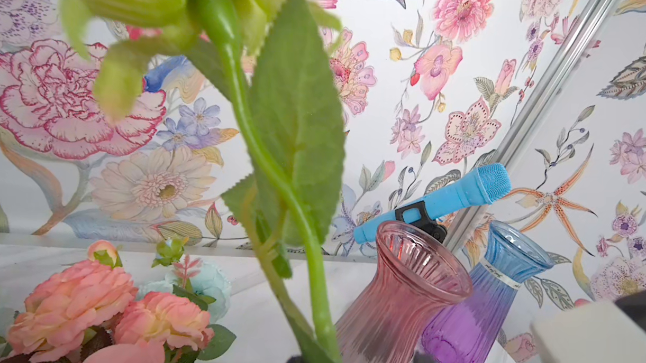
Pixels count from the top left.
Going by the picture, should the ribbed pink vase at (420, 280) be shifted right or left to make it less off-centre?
left
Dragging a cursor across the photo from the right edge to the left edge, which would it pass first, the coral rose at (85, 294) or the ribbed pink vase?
the ribbed pink vase
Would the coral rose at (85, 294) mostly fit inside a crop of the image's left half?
yes
